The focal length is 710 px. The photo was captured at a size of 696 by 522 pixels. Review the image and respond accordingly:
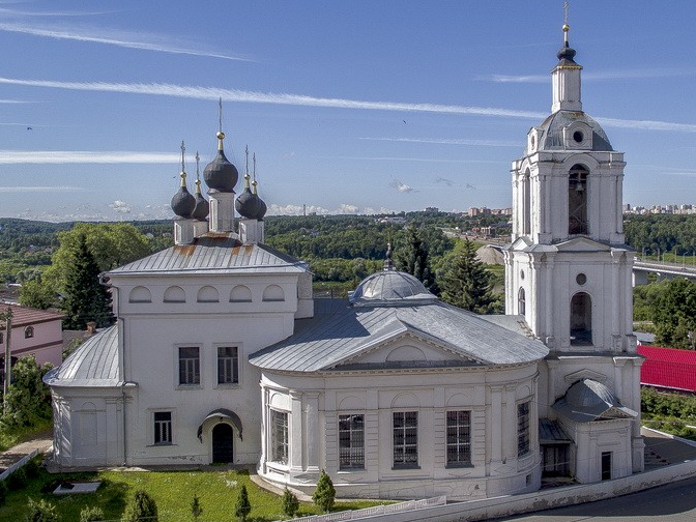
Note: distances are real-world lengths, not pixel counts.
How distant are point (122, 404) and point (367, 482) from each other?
31.0 ft

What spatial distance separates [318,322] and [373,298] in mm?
2376

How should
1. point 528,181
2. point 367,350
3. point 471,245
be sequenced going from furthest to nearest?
point 471,245
point 528,181
point 367,350

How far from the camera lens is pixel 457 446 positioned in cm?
2314

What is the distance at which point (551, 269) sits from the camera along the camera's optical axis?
25489mm

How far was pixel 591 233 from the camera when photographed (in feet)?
83.9

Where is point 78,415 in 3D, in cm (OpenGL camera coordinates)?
(-963, -554, -2617)

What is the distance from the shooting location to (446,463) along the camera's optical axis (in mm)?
23018

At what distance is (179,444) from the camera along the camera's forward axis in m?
26.0

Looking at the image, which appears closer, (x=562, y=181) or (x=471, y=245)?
(x=562, y=181)

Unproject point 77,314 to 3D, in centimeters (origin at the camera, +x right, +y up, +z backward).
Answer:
(-1919, -378, -5182)

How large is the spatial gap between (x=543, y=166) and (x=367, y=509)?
521 inches

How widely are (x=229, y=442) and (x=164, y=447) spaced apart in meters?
2.30

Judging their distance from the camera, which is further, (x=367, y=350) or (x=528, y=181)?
(x=528, y=181)

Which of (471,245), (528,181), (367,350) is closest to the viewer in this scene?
(367,350)

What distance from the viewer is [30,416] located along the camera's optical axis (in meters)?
31.4

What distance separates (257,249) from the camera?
88.6 feet

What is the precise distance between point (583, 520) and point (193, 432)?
13.7 meters

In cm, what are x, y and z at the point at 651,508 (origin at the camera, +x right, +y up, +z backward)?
(997, -810, -2267)

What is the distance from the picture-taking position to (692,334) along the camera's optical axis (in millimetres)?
44462

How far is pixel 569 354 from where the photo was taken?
83.9 ft

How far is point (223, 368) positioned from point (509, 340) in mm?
10307

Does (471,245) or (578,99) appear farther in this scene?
(471,245)
